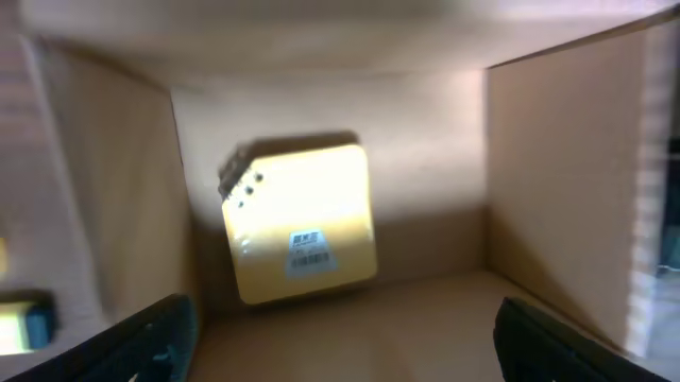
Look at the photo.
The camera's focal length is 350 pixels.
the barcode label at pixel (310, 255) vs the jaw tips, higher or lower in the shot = higher
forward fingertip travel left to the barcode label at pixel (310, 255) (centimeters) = 8.9
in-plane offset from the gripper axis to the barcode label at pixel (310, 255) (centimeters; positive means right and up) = -1.7, -4.6
